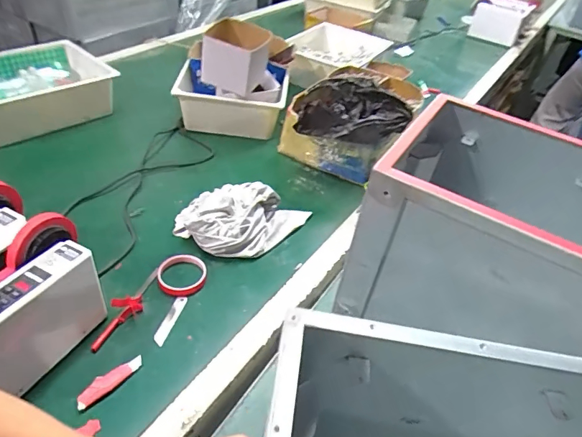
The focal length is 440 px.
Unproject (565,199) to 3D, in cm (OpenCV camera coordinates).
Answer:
(46.7, -3.2, 74.5)

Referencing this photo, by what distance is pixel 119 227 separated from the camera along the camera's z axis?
2.819ft

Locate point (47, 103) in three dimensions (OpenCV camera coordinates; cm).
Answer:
(-62.2, -29.2, 111.9)

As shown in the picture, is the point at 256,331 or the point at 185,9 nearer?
the point at 256,331

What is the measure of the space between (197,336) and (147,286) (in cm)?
13.6

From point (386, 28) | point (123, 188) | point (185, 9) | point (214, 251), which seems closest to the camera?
point (214, 251)

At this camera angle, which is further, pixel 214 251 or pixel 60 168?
pixel 60 168

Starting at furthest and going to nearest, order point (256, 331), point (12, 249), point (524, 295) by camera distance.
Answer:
1. point (256, 331)
2. point (12, 249)
3. point (524, 295)

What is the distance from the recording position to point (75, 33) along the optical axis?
1661 millimetres

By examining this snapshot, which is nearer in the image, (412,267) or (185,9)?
(412,267)

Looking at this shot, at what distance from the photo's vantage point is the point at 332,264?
0.845m

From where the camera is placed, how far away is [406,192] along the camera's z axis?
56.3cm

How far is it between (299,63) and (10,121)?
0.800 m

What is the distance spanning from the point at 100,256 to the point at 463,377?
657mm

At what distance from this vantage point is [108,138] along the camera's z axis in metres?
1.098

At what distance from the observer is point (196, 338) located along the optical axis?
698 millimetres

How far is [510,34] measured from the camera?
86.80 inches

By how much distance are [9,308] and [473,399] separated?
1.780ft

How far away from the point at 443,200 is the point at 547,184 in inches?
12.73

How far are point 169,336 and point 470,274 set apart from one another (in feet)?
1.519

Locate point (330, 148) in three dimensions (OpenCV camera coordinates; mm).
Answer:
(92, -164, 1028)

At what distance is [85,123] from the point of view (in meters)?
1.149

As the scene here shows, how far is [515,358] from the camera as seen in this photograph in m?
0.375
